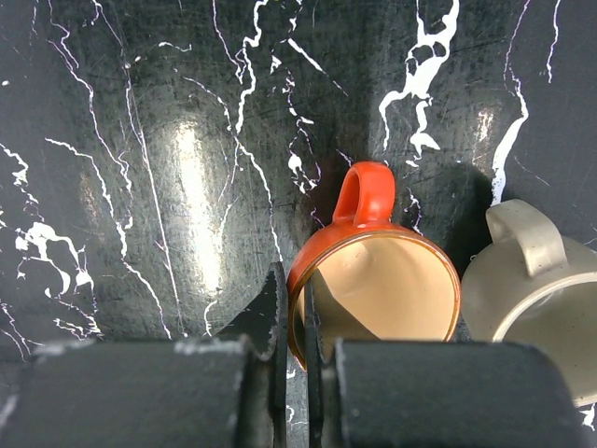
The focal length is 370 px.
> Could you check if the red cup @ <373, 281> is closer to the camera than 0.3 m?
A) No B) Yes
B
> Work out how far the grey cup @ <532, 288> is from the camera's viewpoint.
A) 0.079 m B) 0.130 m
B
